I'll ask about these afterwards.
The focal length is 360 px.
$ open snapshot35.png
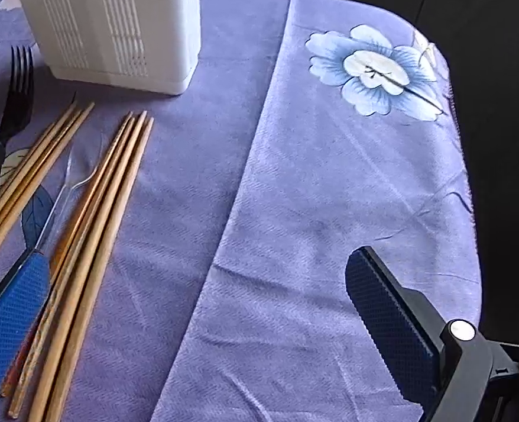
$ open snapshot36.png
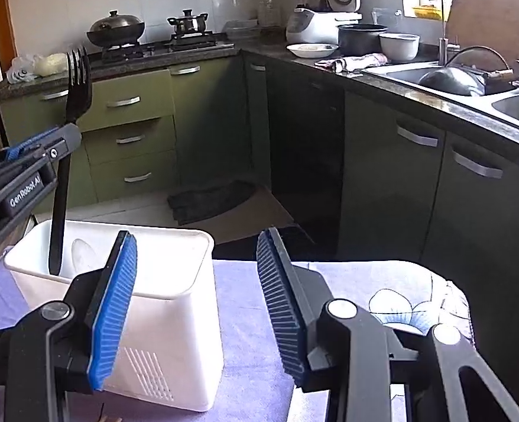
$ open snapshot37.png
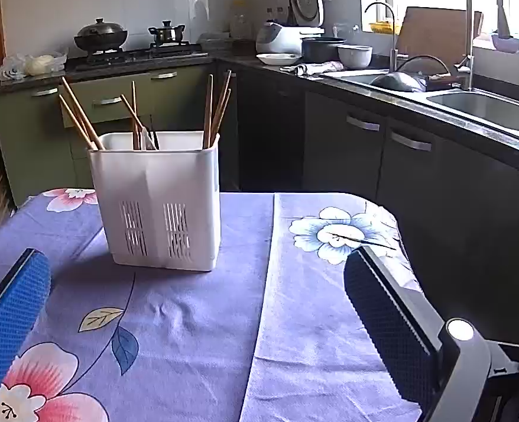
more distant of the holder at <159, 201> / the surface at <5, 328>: The holder at <159, 201>.
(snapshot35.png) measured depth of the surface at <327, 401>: 195 millimeters.
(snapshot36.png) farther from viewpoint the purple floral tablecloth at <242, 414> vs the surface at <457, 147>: The surface at <457, 147>.
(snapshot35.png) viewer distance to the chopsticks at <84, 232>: 223 millimeters.
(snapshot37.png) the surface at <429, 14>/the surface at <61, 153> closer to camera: The surface at <429, 14>.
